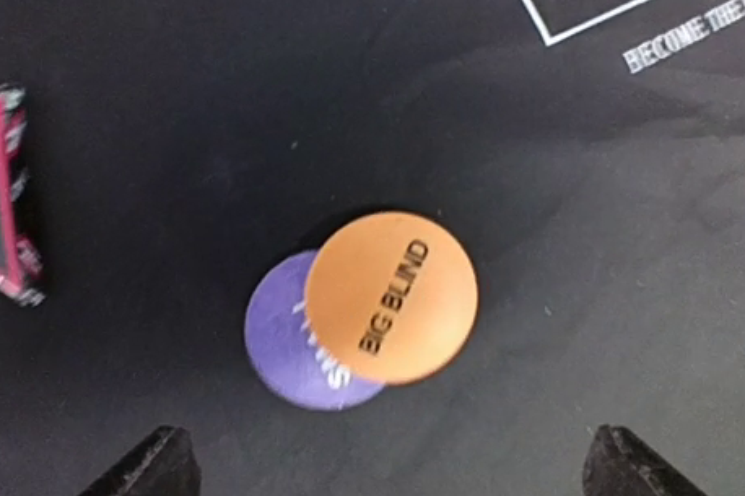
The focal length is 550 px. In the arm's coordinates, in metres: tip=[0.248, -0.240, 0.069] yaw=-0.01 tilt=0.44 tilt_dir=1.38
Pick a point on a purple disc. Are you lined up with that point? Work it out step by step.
Purple disc: at (291, 363)
Where the gripper would land: (376, 361)
Gap right in the image ≈ -0.025 m
Gap up in the image ≈ -0.001 m
Image right, in the arm's axes = (cos(yaw), sin(yaw)) = (cos(-0.01), sin(-0.01)) = (1.000, -0.010)
Image up, in the arm's axes = (-sin(yaw), cos(yaw)) = (0.010, 1.000)
Move = gap right * image right + gap up * image up = -0.025 * (1.000, -0.010) + (-0.001) * (0.010, 1.000) = (-0.025, -0.001) m
New position = tip + move = (0.248, -0.240) + (-0.025, -0.001) = (0.223, -0.241) m
Length of the move = sqrt((-0.025)^2 + (-0.001)^2) = 0.025 m
Lined up (within 0.02 m)? 0.025 >= 0.02, so no
